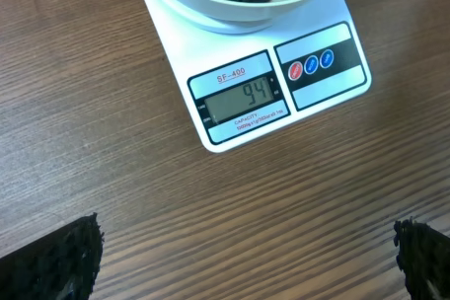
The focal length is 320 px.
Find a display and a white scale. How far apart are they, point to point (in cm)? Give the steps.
Display: at (249, 96), depth ≈ 25.1 cm
White scale: at (262, 76), depth ≈ 25.2 cm
Gap across the image ≈ 1.9 cm
Depth gap = 25.2 − 25.1 = 0.1 cm
Straight-line distance = √(gap across the image² + depth gap²) = √(1.9² + 0.1²) = 1.9 cm
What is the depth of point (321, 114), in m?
0.279
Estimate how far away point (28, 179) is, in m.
0.240
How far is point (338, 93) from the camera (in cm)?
26.6
